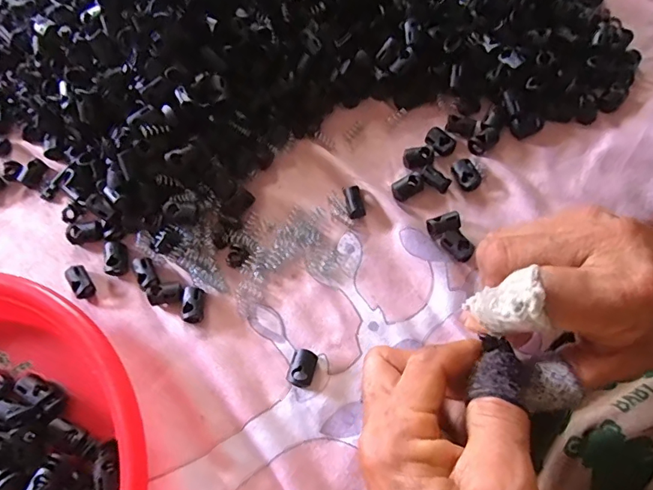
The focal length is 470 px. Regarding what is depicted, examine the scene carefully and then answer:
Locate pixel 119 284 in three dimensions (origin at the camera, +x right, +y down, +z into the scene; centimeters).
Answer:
(-12.9, 2.5, 29.7)

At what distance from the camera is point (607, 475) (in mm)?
208

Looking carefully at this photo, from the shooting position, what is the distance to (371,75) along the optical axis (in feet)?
1.088

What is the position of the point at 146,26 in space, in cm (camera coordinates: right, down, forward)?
(-11.2, -13.7, 30.3)

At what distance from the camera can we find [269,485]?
24.1 cm

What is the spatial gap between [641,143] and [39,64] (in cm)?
41.4

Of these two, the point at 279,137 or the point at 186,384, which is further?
the point at 279,137

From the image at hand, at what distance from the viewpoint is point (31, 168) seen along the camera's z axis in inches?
13.15

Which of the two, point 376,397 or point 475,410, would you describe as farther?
point 376,397

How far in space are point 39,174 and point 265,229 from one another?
170 mm

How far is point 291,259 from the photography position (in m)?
0.292

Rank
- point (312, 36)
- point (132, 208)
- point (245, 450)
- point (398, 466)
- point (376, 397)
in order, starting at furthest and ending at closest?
point (312, 36)
point (132, 208)
point (245, 450)
point (376, 397)
point (398, 466)

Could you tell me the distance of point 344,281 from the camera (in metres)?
0.286

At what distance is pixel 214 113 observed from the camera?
0.307 meters

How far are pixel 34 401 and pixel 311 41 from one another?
0.280 meters

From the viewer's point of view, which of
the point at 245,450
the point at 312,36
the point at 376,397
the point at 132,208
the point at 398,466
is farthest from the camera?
the point at 312,36

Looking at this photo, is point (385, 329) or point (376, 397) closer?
point (376, 397)

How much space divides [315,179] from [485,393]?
18.0 cm

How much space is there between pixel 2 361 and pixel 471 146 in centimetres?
31.8

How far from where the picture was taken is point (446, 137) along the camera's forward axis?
0.317m

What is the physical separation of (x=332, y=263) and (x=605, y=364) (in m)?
0.154

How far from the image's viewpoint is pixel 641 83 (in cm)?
33.7

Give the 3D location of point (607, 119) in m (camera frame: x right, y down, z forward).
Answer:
(0.194, -0.086, 0.324)
